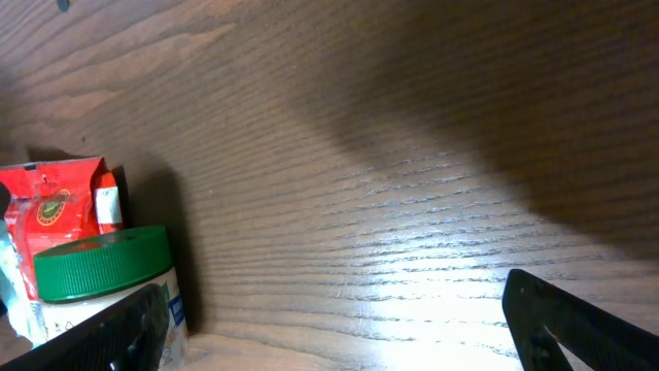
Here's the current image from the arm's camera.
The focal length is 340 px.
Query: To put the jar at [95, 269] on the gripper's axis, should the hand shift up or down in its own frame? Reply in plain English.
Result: It's down in the gripper's frame.
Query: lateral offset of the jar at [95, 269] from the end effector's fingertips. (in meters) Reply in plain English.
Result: 0.117 m left or so.
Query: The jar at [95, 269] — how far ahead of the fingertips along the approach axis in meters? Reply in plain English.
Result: The jar at [95, 269] is 0.061 m ahead.
